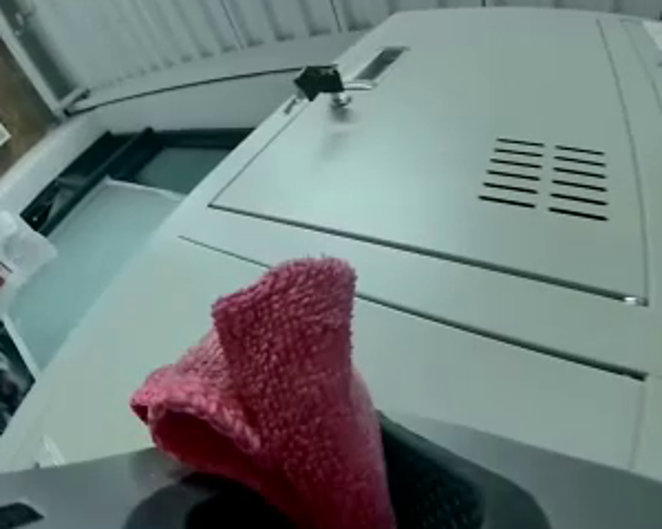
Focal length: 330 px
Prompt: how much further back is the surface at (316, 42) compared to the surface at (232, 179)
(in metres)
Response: by 1.285 m

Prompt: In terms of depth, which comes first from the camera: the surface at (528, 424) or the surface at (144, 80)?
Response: The surface at (528, 424) is the nearer one.

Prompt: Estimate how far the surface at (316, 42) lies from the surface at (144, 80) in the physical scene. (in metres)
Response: The distance is about 1.762 m.

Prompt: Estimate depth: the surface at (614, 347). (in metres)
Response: Roughly 0.099 m from the viewpoint.

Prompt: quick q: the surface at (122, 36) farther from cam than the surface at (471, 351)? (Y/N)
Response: Y

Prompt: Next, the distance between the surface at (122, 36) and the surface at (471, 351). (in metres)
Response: My estimate is 3.306 m.

